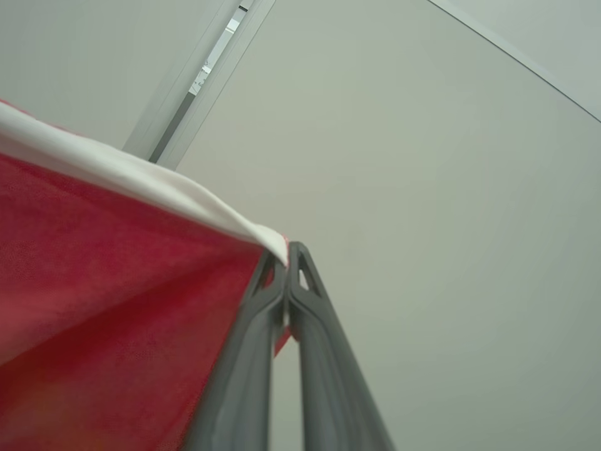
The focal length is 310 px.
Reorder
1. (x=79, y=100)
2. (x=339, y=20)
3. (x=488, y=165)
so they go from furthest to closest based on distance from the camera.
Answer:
(x=488, y=165) > (x=339, y=20) > (x=79, y=100)

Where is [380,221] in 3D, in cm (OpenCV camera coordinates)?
(13.7, -0.7, 54.5)

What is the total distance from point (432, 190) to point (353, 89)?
0.724 feet

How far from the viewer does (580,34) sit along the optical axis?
56.2 centimetres

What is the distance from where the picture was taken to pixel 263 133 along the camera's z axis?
0.508m

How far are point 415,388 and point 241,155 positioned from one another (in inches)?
19.83

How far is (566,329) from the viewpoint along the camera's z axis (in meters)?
0.611

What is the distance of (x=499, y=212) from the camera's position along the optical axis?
582 mm

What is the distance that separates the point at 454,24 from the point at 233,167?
0.466 meters

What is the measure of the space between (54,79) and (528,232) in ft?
2.779

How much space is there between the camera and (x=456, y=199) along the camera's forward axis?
56.7 cm

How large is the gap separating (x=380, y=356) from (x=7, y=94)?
0.740 meters

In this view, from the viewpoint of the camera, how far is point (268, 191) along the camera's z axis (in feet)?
1.673

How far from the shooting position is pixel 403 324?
0.555 metres

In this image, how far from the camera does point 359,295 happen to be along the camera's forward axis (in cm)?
54.1

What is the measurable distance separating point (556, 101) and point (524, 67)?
0.089 meters

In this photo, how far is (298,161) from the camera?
1.700ft

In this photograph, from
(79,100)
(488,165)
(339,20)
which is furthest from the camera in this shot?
(488,165)

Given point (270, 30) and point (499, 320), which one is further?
point (499, 320)

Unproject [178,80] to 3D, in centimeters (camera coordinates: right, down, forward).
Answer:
(-19.6, -23.3, 48.0)

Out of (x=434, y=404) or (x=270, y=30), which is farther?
(x=434, y=404)

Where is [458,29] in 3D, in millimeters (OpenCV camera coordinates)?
(279, -346, 558)

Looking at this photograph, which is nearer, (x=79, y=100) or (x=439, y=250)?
(x=79, y=100)
